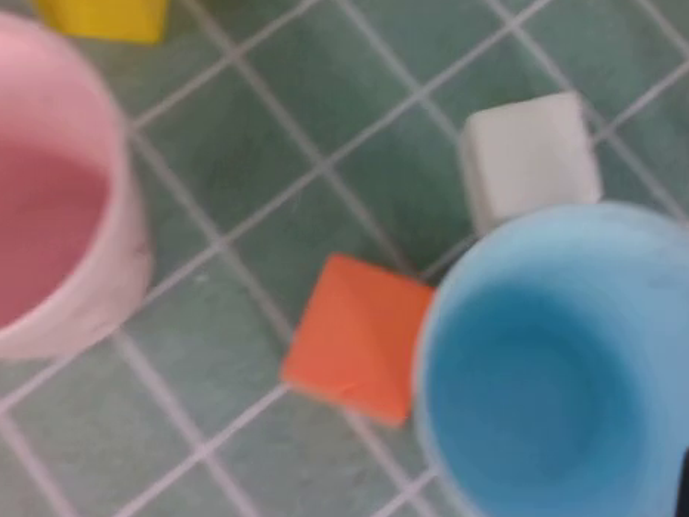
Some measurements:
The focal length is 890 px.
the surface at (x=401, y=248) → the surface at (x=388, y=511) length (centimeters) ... 8.3
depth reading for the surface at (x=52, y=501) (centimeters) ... 26.9
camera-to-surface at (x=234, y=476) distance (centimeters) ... 27.2
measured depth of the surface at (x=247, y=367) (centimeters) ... 28.1
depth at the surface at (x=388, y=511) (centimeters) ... 27.1
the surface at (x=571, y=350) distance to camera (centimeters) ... 27.6
